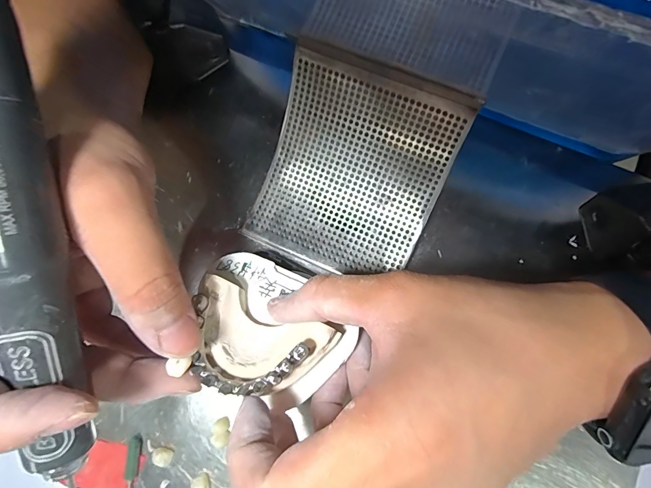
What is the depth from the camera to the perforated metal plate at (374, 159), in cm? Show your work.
Edges: (385, 66), (319, 268)
True size across the line of sight ≈ 11.9 cm
Apparent size = sqrt((385 - 319)^2 + (268 - 66)^2) = 213 px
Focal length ≈ 360 px
Distance = focal length * true size / apparent size = 360 * 11.9 / 213 = 20.1 cm
